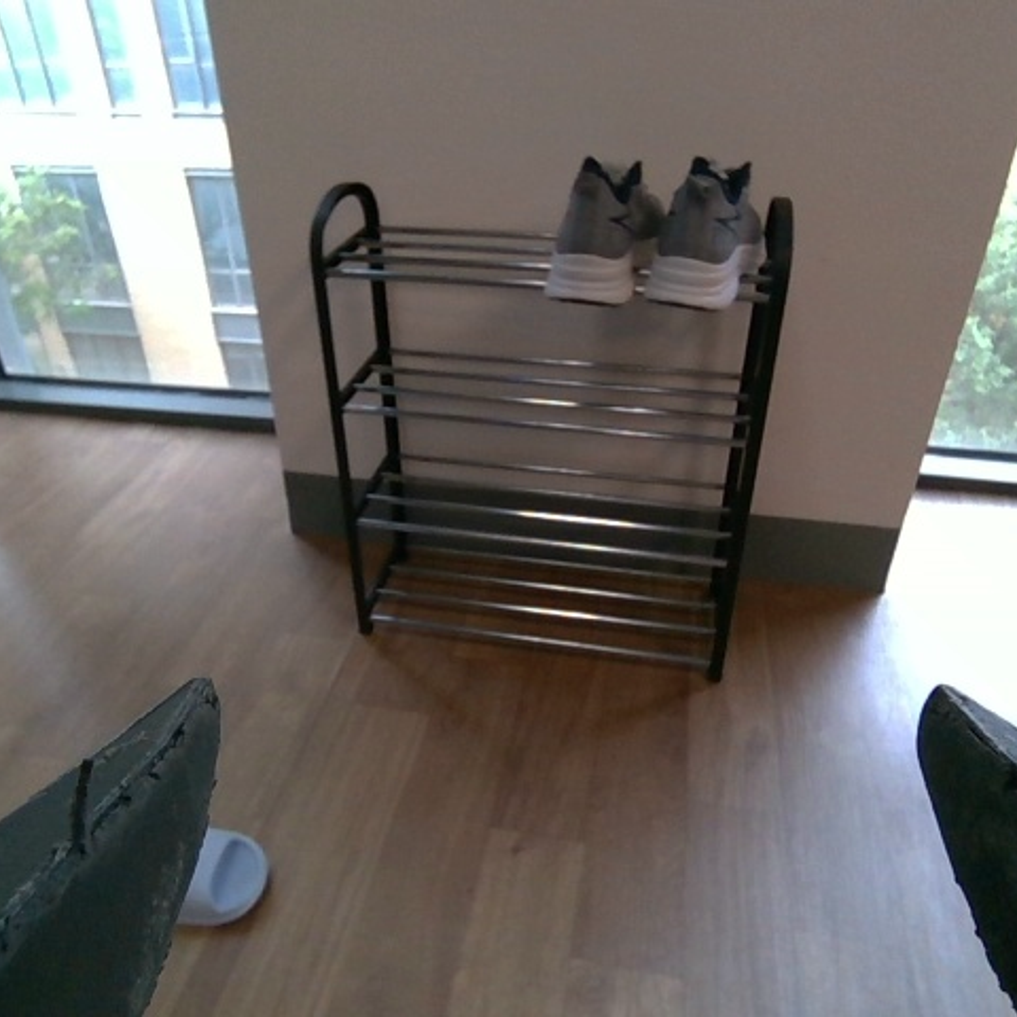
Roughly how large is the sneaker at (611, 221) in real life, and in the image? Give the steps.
True span ~ 12.0 cm
Endpoints: (589, 301), (626, 170)
Apparent span = sqrt((626 - 589)**2 + (301 - 170)**2) = 136 px
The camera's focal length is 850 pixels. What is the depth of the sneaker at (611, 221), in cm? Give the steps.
Depth = focal length * true span / apparent span = 850 * 12.0 / 136 = 75.0 cm
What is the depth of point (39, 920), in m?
0.066
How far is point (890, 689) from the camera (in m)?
1.000
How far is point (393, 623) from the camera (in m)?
1.099
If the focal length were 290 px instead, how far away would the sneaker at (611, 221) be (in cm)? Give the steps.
Depth = focal length * true span / apparent span = 290 * 12.0 / 136 = 25.6 cm
